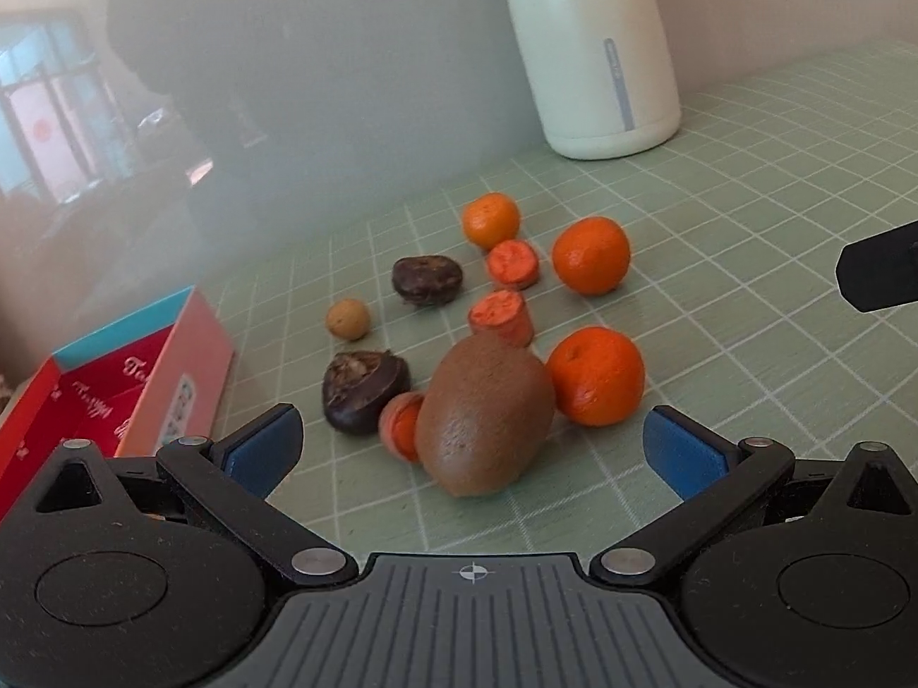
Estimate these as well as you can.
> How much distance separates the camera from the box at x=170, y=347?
roughly 10.8 in
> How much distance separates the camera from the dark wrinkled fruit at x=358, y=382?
roughly 9.8 in
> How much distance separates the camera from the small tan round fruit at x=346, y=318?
roughly 12.5 in
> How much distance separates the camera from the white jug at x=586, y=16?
roughly 14.9 in
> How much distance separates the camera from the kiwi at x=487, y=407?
roughly 7.2 in
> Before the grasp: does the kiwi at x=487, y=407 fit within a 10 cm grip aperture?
yes
